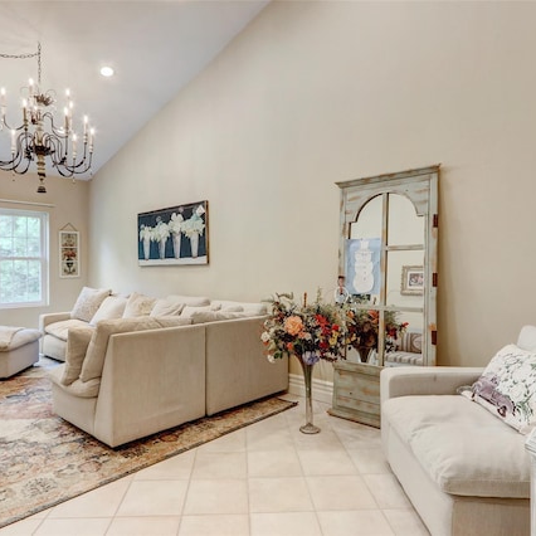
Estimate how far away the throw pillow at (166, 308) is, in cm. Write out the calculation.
Opposite edges: (152, 308), (183, 308)
True span ≈ 34.6 cm
Apparent span = 183 - 152 = 31 px
Focal length ≈ 380 px
Distance = focal length × true span / apparent span = 380 × 34.6 / 31 = 424.1 cm
